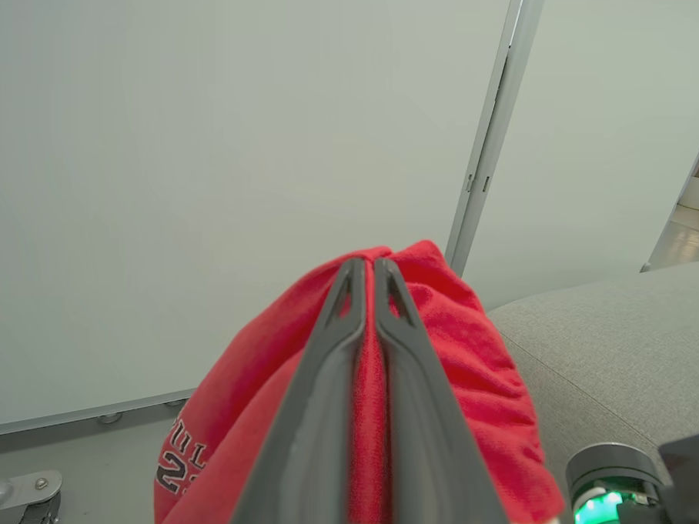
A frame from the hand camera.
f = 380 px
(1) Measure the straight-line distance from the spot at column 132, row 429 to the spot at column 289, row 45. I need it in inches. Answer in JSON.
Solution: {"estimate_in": 27.4}
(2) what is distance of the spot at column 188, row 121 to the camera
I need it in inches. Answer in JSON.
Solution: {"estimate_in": 19.5}
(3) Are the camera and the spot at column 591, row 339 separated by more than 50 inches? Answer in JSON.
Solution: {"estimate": false}
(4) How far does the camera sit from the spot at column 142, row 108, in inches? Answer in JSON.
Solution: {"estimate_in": 18.3}
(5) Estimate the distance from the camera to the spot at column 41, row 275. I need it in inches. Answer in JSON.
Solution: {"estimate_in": 19.5}
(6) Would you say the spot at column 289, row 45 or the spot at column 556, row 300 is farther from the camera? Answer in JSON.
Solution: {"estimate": "spot at column 556, row 300"}
